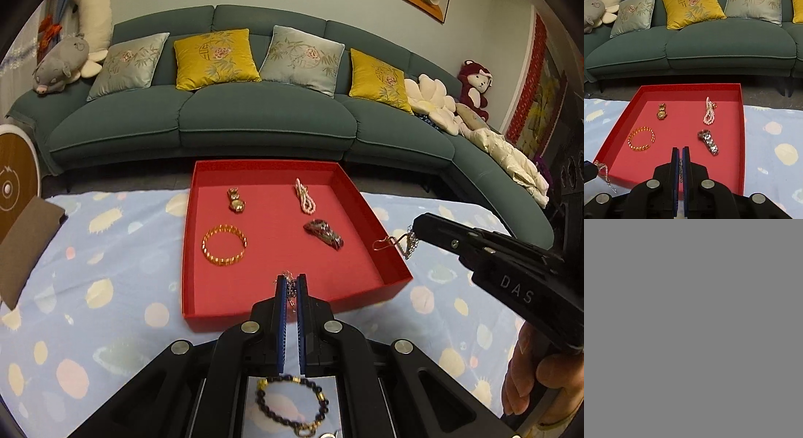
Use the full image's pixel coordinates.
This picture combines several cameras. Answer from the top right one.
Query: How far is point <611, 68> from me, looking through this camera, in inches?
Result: 38.5 inches
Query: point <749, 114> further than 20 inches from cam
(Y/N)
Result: N
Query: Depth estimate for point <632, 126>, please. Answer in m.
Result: 0.352 meters
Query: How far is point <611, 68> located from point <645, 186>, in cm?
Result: 109.1 centimeters
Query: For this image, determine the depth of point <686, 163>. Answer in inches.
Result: 3.9 inches
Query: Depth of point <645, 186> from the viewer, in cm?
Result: 7.4 centimeters
